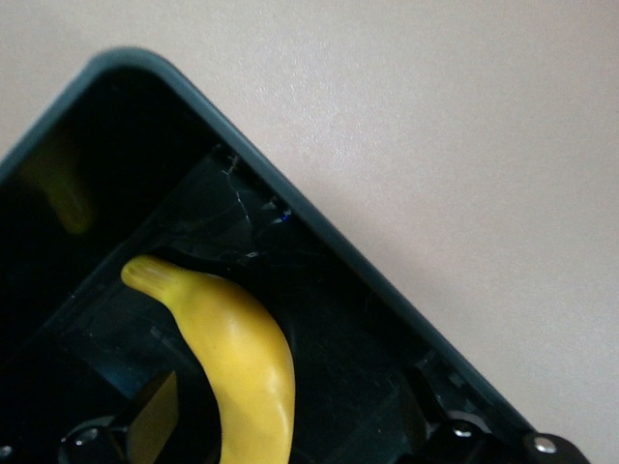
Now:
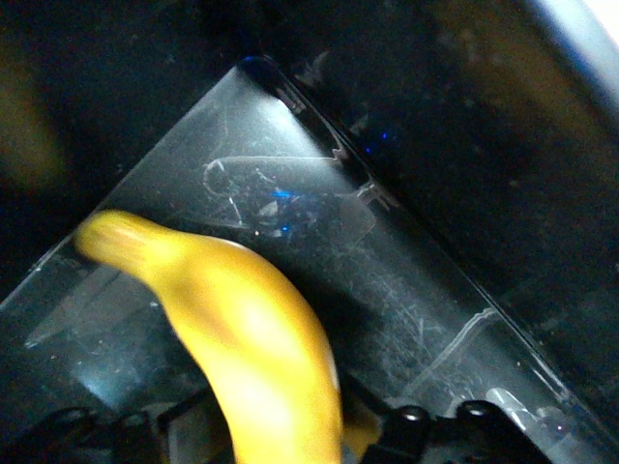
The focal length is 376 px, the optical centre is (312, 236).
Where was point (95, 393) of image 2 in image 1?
[114, 386]
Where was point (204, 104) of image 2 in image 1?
[189, 179]
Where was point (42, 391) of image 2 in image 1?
[76, 384]
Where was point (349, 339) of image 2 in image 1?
[300, 345]
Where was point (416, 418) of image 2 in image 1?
on the gripper
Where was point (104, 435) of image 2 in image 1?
on the gripper
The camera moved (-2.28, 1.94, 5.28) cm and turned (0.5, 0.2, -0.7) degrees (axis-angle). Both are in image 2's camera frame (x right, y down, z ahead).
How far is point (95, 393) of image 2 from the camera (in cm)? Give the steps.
Match in image 1: (114, 386)
Lens distortion: small
Corrected for the turn = (114, 386) rotated by (-0.5, -0.2, 0.7) degrees = (110, 388)
Shift in x = 110 - 95 = 15 px
Pixels from centre = 110 - 312 = -202 px
Depth = (focal length · move right - pixels from centre · move ahead) / shift = (376 · (-2.28) - (-202) · 5.28) / 15 = (-857.28 - (-1066.56)) / 15 = 209.28 / 15 = 14.0 cm
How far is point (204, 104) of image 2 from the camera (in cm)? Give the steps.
Match in image 1: (189, 179)
Lens distortion: small
Corrected for the turn = (189, 179) rotated by (-0.5, -0.2, 0.7) degrees = (188, 181)
Shift in y = 181 - 104 = 77 px
Pixels from centre = 181 - 236 = -55 px
Depth = (focal length · move down - pixels from centre · move ahead) / shift = (376 · 1.94 - (-55) · 5.28) / 77 = (729.44 - (-290.4)) / 77 = 1019.84 / 77 = 13.2 cm
